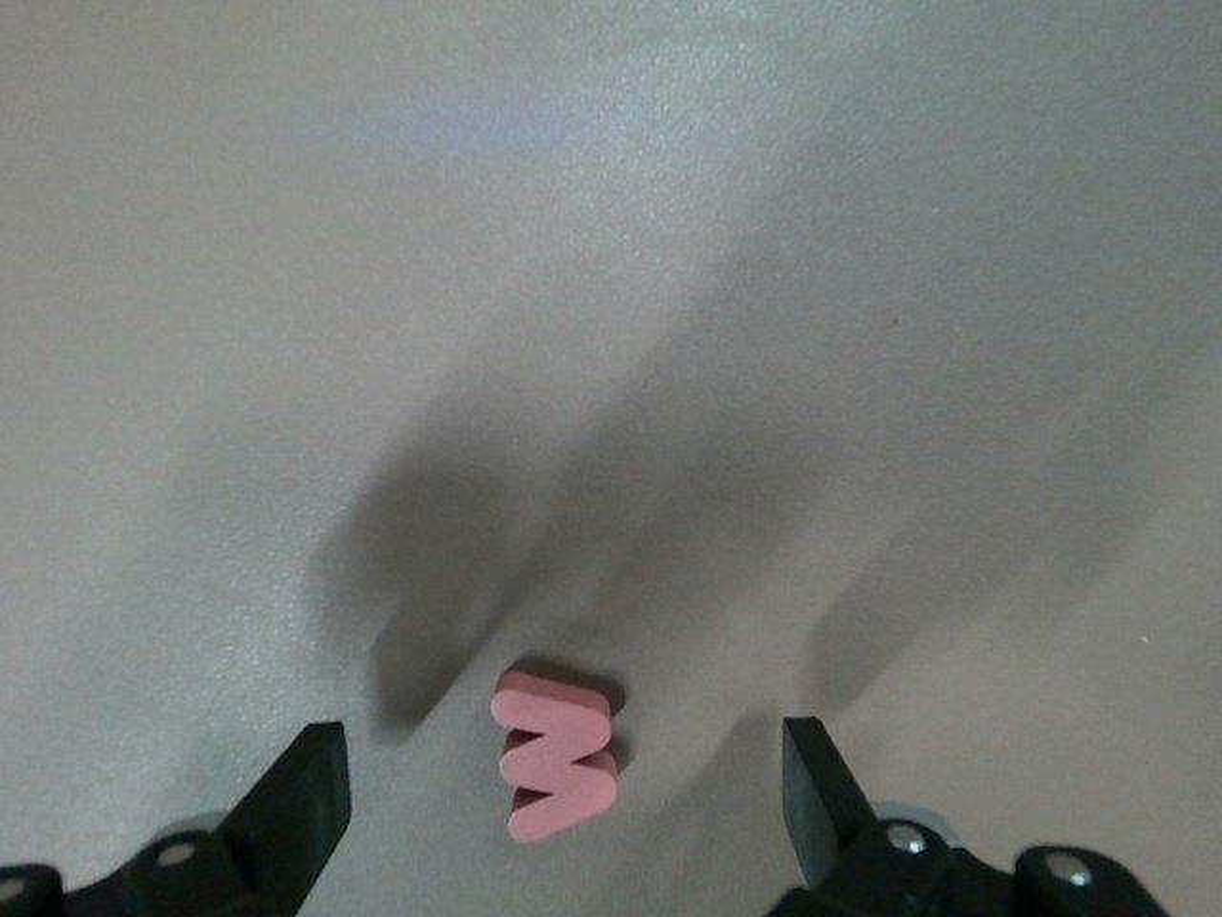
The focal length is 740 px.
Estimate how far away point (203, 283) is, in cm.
14.4
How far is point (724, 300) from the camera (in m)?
0.15
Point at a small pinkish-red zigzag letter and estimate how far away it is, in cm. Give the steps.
Pixel: (558, 721)
Edge pixels: (546, 679), (567, 825)
Apparent size = √((567 - 546)² + (825 - 679)²) = 148 px
True size ≈ 3.3 cm
Distance = focal length · true size / apparent size = 740 · 3.3 / 148 = 16.5 cm
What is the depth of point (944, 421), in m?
0.15
